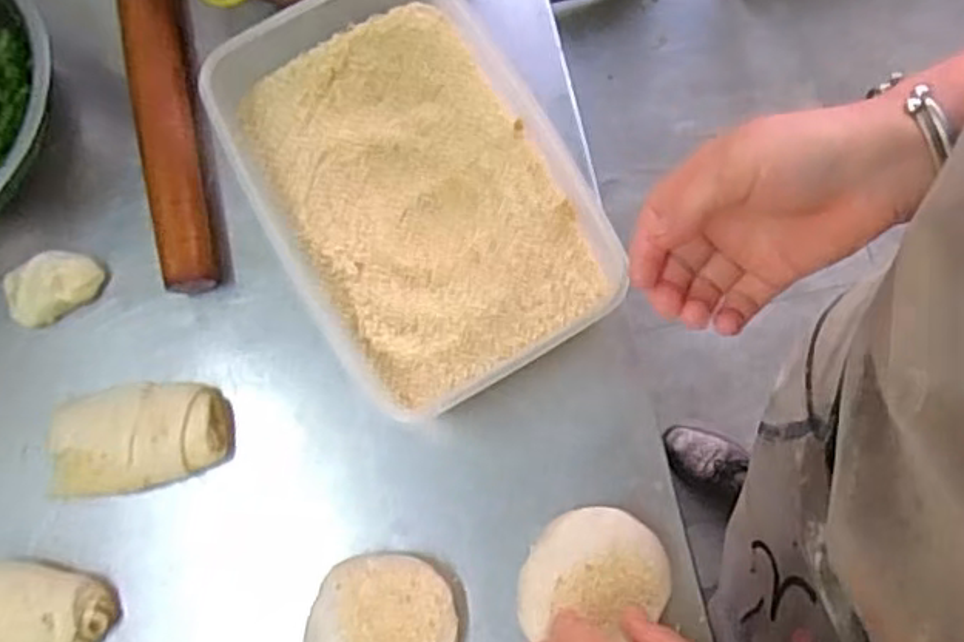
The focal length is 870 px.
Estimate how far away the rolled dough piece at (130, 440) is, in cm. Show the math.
Edges: (48, 447), (235, 429)
Physical span ≈ 10.0 cm
Span in pixels = √((235 − 48)² + (447 − 429)²) = 188 px
Distance from the camera = focal length × physical span / span in pixels = 870 × 10.0 / 188 = 46.3 cm
